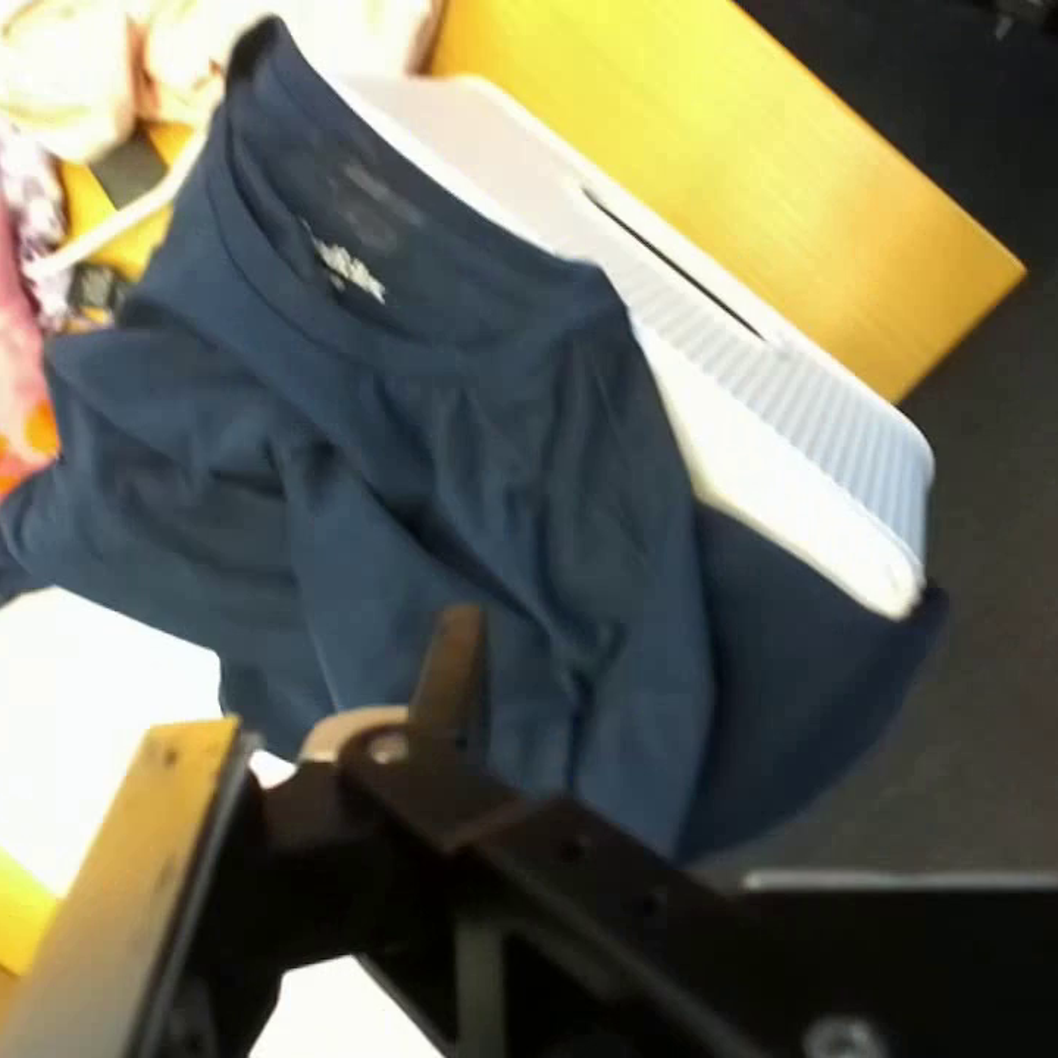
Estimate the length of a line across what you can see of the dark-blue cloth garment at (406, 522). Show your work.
True size ≈ 29.9 cm
Edge pixels: (100, 331), (823, 784)
Size in pixels = √((823 - 100)² + (784 - 331)²) = 853 px
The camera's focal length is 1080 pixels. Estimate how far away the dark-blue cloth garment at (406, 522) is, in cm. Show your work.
Distance from the camera = focal length · true size / size in pixels = 1080 · 29.9 / 853 = 37.9 cm
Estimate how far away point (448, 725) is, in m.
0.122
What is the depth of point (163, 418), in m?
0.370
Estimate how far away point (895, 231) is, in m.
0.462
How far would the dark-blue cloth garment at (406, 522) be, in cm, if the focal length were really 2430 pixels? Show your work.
Distance from the camera = focal length · true size / size in pixels = 2430 · 29.9 / 853 = 85.2 cm
